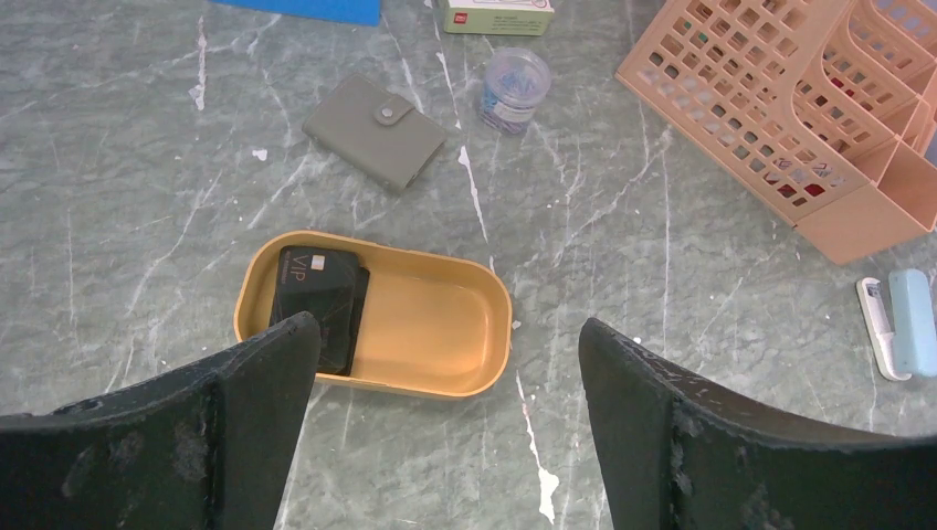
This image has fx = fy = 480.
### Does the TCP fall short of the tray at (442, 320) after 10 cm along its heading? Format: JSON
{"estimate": true}

